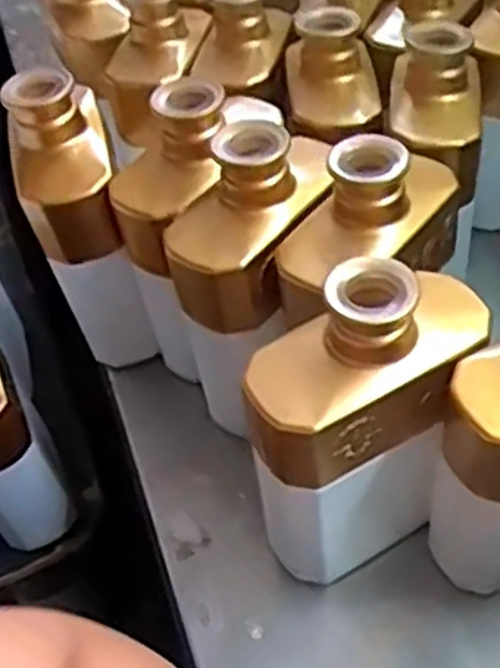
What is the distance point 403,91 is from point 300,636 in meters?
0.302

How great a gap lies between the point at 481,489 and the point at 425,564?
4.04 inches

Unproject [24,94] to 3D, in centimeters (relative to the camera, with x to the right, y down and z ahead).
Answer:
(-11.0, -11.8, 45.2)

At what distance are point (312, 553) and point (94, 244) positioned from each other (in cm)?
21.0

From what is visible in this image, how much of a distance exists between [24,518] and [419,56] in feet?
1.302

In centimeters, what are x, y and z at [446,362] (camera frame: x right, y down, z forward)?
(8.3, 1.2, 34.9)

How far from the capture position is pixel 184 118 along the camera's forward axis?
445 millimetres

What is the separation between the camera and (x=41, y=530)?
61.5cm

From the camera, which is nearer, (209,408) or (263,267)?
(263,267)

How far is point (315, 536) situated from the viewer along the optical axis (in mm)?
393

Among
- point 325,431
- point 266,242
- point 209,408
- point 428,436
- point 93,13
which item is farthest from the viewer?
point 93,13

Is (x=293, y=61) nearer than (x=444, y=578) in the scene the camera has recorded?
No

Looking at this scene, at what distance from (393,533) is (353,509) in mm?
49

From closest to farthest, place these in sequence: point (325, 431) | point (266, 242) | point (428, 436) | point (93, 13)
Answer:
point (325, 431) < point (428, 436) < point (266, 242) < point (93, 13)

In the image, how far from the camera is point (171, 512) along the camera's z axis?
1.552 ft

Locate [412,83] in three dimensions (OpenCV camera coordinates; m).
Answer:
(0.092, -0.139, 0.476)

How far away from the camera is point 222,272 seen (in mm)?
407

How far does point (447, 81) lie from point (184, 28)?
169mm

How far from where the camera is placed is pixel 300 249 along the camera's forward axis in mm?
412

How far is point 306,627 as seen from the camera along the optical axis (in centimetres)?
42.1

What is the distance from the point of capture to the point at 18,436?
1.818 feet

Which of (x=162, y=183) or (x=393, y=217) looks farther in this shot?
(x=162, y=183)

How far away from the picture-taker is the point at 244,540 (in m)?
0.454
